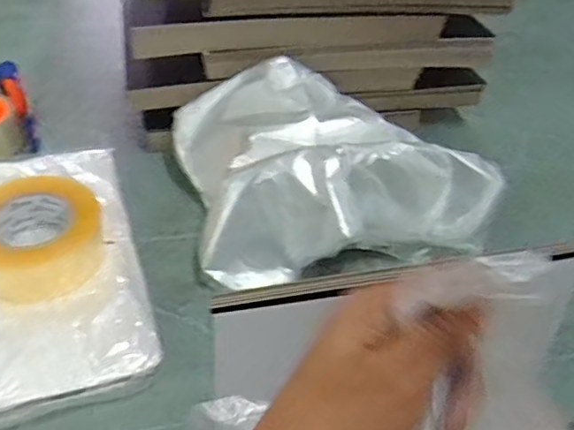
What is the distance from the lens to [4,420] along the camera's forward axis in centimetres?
46.8

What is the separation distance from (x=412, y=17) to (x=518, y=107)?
36.9cm

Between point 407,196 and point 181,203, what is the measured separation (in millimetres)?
265

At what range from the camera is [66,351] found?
1.664ft

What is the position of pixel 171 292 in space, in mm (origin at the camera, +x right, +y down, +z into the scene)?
(-118, 79, 584)

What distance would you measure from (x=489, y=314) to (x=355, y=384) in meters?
0.06

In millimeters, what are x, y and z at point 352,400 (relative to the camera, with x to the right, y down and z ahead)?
(23, 66, 207)

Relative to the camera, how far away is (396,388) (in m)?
0.21

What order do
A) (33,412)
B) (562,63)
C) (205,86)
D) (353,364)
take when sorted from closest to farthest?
(353,364) < (33,412) < (205,86) < (562,63)

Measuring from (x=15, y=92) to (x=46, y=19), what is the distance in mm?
299

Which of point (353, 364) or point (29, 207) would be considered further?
point (29, 207)

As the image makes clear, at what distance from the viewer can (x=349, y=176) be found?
1.892 ft

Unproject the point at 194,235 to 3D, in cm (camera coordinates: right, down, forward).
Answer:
(-10.4, 2.3, 64.2)

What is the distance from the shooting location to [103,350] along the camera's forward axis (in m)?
0.52

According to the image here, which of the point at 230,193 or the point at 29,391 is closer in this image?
the point at 29,391

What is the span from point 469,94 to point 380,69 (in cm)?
16.0

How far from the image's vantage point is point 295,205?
57.9 cm

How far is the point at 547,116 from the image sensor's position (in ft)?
3.29

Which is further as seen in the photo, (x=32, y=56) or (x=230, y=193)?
(x=32, y=56)

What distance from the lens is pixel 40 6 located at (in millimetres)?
1024

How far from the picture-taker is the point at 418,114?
861mm

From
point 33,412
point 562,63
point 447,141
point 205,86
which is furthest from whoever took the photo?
point 562,63

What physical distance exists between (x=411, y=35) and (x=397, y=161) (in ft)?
0.70
